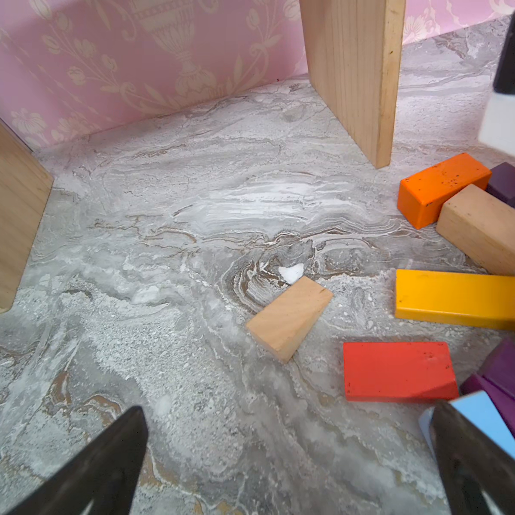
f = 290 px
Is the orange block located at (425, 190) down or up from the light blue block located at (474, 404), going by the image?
up
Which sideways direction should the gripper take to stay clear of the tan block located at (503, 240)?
left
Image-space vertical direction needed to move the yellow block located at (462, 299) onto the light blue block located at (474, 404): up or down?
down
